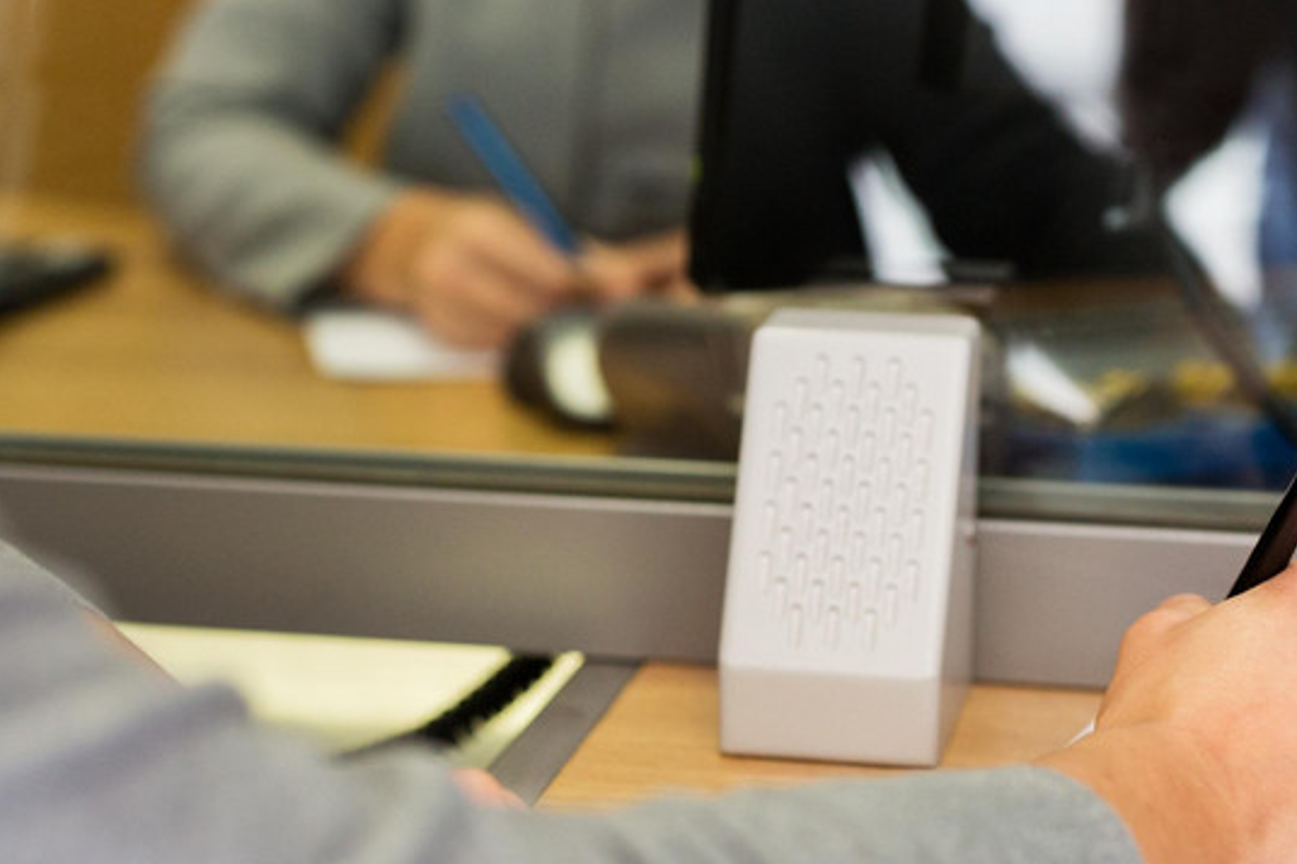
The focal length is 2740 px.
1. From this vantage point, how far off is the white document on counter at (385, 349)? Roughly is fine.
135 cm
